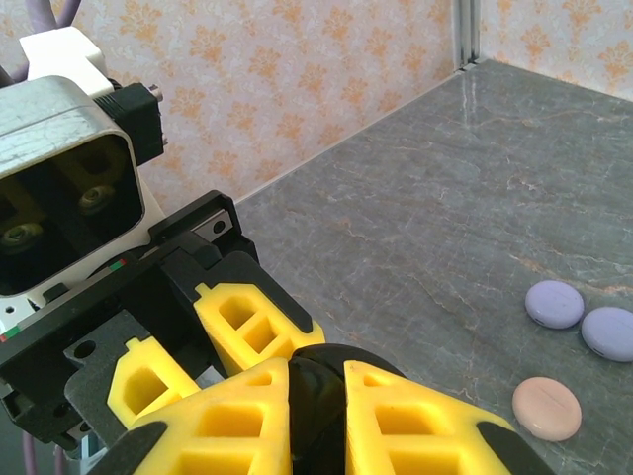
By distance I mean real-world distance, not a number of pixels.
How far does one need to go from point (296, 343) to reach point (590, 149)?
0.551 m

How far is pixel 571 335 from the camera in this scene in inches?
14.23

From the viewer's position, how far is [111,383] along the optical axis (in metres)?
0.106

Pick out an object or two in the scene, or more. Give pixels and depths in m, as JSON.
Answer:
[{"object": "tabletop", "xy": [424, 228], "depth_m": 0.502}]

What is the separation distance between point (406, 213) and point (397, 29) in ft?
1.289

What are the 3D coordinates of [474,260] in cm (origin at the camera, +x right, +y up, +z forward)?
(17.8, -3.1, 44.7)

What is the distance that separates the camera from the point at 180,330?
0.152 m

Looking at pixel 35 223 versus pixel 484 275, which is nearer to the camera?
pixel 35 223

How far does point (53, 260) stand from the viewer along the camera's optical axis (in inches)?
3.97

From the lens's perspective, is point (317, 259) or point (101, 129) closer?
point (101, 129)

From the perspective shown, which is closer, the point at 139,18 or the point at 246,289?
the point at 246,289

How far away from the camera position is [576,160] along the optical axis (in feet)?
1.649

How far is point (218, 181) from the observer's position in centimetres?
71.4

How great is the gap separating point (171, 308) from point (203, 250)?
2.8cm

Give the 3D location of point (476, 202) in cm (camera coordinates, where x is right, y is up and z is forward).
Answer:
(20.4, 4.2, 50.5)

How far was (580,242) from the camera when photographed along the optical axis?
42.3cm

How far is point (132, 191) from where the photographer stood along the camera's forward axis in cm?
10.4
